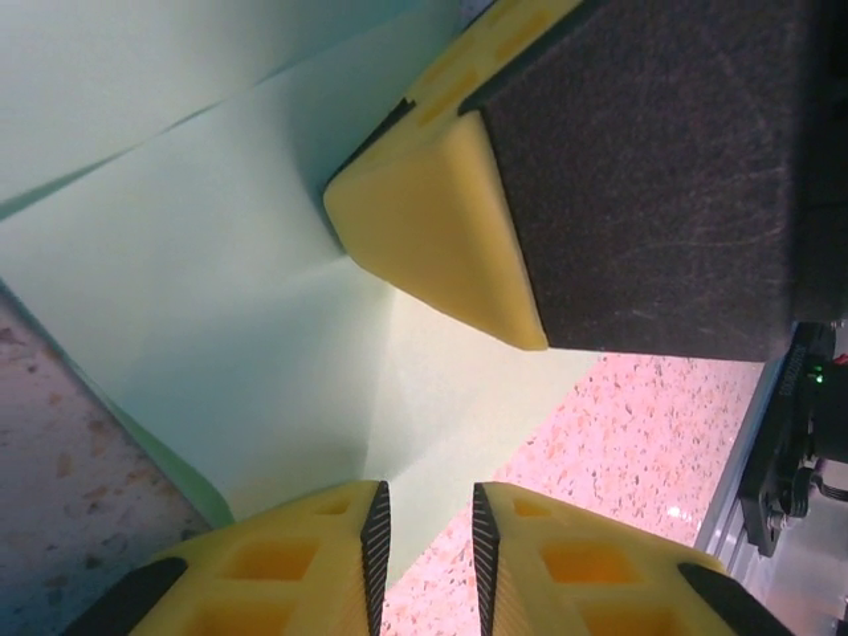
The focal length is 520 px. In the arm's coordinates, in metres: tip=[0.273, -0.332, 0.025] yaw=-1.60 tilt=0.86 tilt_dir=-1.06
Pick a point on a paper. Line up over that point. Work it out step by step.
Paper: pixel (187, 270)
Spot straight below the gripper: (381, 484)
Gap right in the picture: about -0.036 m
Gap up in the picture: about 0.042 m
Picture right, in the arm's axes = (cos(yaw), sin(yaw)) = (cos(-1.60), sin(-1.60)) = (-0.029, -1.000)
Picture up, in the arm's axes = (-sin(yaw), cos(yaw)) = (1.000, -0.029)
Move = gap right * picture right + gap up * picture up = -0.036 * (-0.029, -1.000) + 0.042 * (1.000, -0.029) = (0.043, 0.035) m
Goal = tip + move = (0.273, -0.332) + (0.043, 0.035) = (0.316, -0.297) m
Length of the move = sqrt(0.043^2 + 0.035^2) = 0.055 m
Lined up before the move (within 0.02 m)? 0.055 >= 0.02, so no
